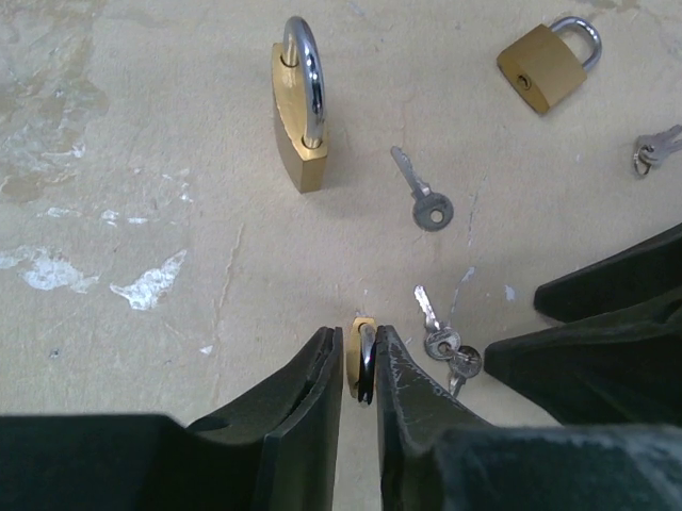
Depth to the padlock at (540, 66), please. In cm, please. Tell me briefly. Maybe 22.3 cm.
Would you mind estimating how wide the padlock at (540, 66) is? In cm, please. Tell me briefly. Maybe 3.6 cm.
